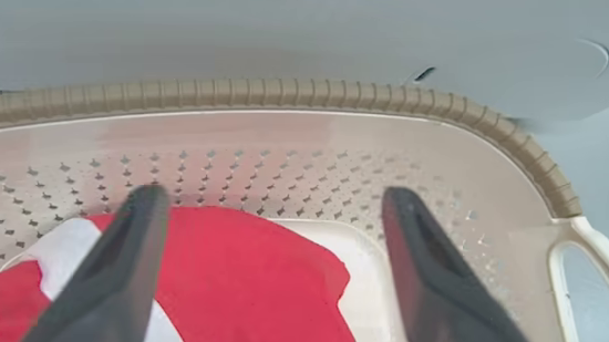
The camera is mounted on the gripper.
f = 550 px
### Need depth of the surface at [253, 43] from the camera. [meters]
About 0.251 m.

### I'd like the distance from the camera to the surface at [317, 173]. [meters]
I'd say 0.271 m.

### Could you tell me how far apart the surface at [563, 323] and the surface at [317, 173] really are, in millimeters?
I get 121 mm.

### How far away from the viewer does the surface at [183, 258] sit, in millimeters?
236 mm, roughly.

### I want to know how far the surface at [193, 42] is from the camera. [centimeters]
Depth: 24.7 cm.

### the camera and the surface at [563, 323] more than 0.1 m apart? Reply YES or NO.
YES.

